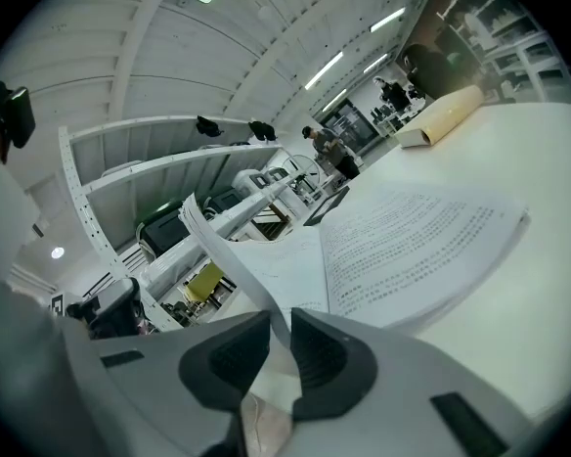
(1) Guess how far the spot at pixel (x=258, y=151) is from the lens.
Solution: Approximately 1.307 metres
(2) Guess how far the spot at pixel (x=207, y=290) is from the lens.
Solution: Approximately 1.844 metres
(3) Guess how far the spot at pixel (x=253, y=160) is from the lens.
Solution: Approximately 1.429 metres
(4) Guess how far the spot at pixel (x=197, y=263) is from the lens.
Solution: Approximately 0.945 metres
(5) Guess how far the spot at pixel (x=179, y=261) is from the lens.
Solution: Approximately 0.427 metres
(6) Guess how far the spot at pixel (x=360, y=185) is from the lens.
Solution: Approximately 0.385 metres
